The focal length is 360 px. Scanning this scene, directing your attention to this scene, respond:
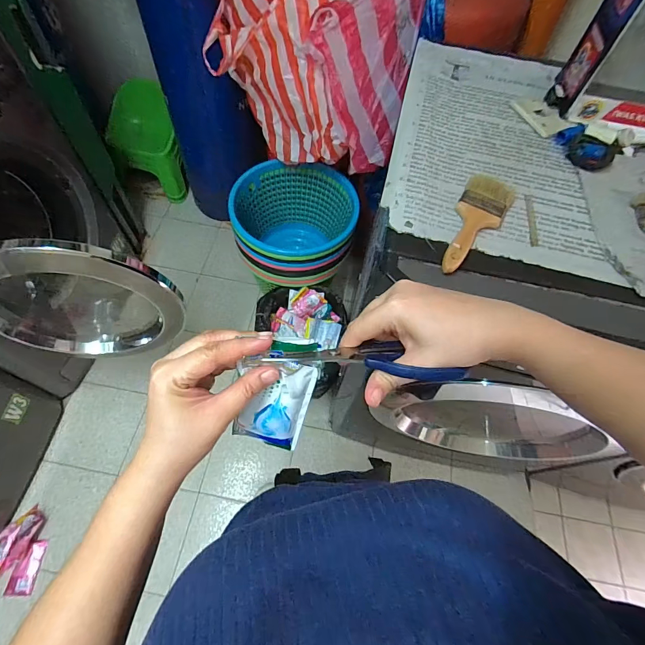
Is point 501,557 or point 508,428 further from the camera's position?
point 508,428

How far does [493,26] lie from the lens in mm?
822

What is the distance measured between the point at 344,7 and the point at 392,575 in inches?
45.62

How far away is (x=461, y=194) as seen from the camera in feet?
1.975

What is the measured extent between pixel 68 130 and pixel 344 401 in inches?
52.52

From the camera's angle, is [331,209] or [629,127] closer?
[629,127]

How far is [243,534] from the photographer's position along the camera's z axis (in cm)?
27.1

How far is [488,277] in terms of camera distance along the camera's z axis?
54.1cm

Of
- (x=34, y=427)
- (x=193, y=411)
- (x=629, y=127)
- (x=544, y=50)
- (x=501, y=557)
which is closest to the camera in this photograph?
(x=501, y=557)

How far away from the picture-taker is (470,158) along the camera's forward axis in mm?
652

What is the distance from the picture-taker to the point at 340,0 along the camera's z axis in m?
0.901

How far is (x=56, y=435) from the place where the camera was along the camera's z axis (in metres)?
1.337

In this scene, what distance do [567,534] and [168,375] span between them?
5.902ft

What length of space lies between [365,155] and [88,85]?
139.2cm

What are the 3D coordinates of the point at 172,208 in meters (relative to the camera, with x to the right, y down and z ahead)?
(-0.776, -0.589, 1.845)

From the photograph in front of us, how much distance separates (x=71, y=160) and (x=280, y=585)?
143.1 centimetres

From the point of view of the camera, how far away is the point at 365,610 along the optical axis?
0.680 feet

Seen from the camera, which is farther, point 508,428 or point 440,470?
point 440,470

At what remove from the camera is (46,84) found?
1.042 meters

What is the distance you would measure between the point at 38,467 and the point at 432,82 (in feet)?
5.446

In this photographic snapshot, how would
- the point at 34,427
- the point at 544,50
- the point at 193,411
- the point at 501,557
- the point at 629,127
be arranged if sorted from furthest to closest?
the point at 34,427 → the point at 544,50 → the point at 629,127 → the point at 193,411 → the point at 501,557

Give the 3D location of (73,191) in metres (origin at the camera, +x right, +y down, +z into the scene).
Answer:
(-0.849, -0.448, 1.209)

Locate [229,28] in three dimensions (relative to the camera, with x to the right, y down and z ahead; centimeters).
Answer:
(-27.1, -85.7, 103.2)
